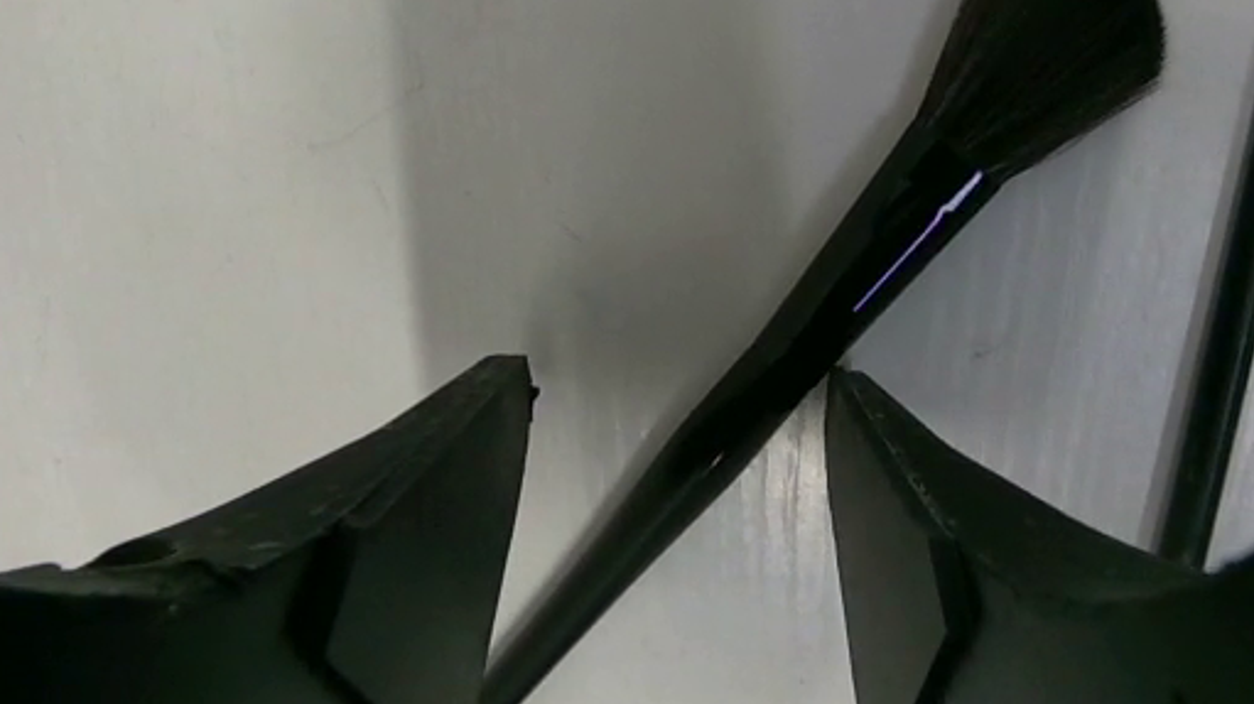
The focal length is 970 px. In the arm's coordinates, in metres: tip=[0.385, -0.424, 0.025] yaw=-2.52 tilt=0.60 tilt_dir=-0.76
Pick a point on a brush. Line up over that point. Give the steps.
Brush: pixel (1056, 33)
Spot straight below the gripper: (675, 376)
Offset right in the picture: about 0.051 m
Offset up in the picture: about 0.054 m
Picture right, in the arm's axes = (cos(yaw), sin(yaw)) = (cos(-2.52), sin(-2.52)) = (-0.813, -0.582)
Picture up, in the arm's axes = (-sin(yaw), cos(yaw)) = (0.582, -0.813)
Move = offset right * picture right + offset up * picture up = 0.051 * (-0.813, -0.582) + 0.054 * (0.582, -0.813) = (-0.010, -0.074) m
New position = tip + move = (0.385, -0.424) + (-0.010, -0.074) = (0.375, -0.498) m
Distance to move = sqrt((-0.010)^2 + (-0.074)^2) = 0.075 m
Lined up before the move (within 0.02 m)? 0.075 >= 0.02, so no
